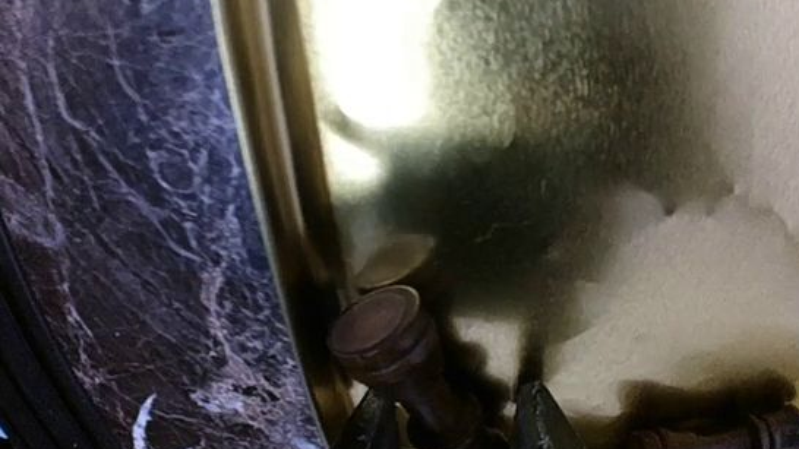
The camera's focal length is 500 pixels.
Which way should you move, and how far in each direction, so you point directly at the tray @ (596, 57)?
You'd go 0.8 in to the right and 2.7 in up.
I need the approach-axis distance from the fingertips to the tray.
Around 0.3 in to go.
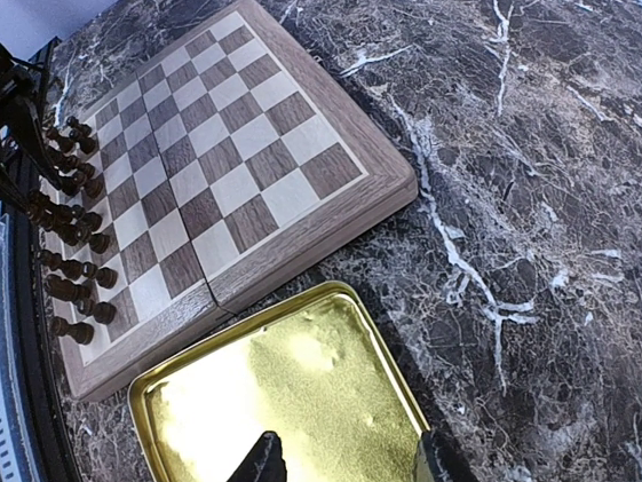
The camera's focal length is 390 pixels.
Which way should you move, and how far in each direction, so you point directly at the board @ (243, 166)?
You'd go 2.9 in to the left and 1.1 in up.
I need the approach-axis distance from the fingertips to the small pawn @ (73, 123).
Around 10.2 in to go.
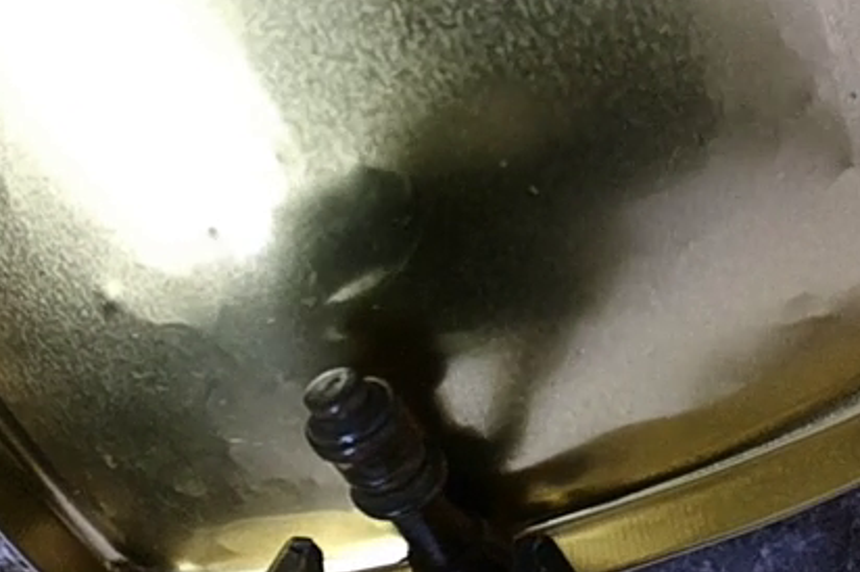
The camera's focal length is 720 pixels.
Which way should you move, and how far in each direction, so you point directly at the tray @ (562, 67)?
You'd go 0.7 in to the right and 2.6 in up.
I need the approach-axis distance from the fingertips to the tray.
Around 0.7 in to go.
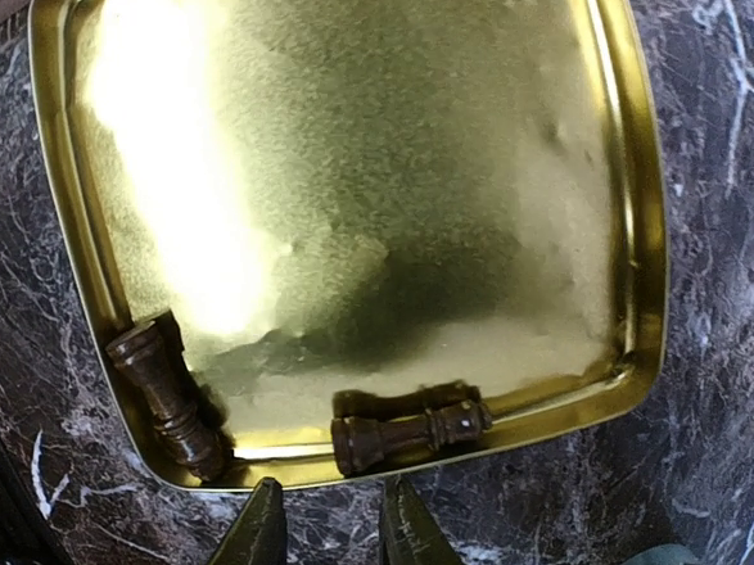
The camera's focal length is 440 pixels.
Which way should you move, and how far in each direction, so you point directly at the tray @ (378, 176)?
You'd go 0.5 in to the right and 2.4 in up.
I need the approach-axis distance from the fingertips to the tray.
Around 2.2 in to go.
